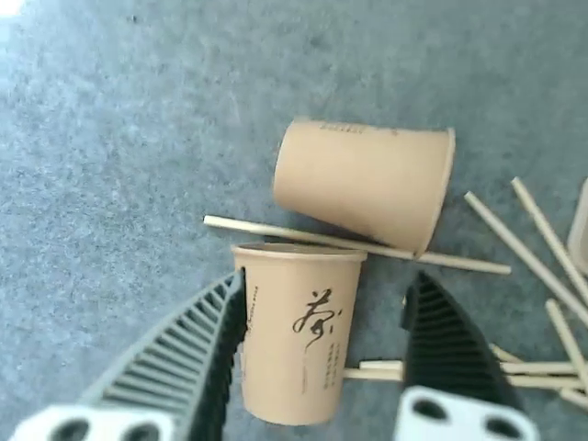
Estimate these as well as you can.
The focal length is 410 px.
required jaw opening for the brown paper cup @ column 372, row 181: 0.055m
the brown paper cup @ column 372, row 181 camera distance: 0.202m
